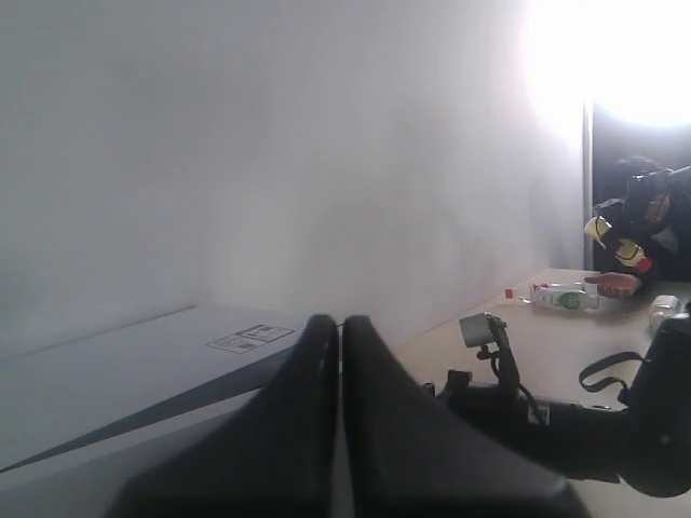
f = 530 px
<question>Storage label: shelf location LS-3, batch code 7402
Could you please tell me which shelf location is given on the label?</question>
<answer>Shelf location LS-3</answer>
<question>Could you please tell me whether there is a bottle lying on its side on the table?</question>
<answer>Yes, a clear bottle with a green label is lying on its side on the table.</answer>
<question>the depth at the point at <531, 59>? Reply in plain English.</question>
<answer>The point at <531, 59> is at a depth of 6.2 ft.</answer>
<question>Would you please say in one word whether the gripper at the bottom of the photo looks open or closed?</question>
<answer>Closed</answer>
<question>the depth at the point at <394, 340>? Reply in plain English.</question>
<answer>The point at <394, 340> sits 4.2 ft from the camera.</answer>
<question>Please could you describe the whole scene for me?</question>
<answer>A dark gripper reaches up from the bottom of the view, with a large pale surface and a plain light wall to the left. On the right, black robotic equipment stands at a light tabletop, where a clear bottle and a reddish item lie further back. A very bright light glares at the top right.</answer>
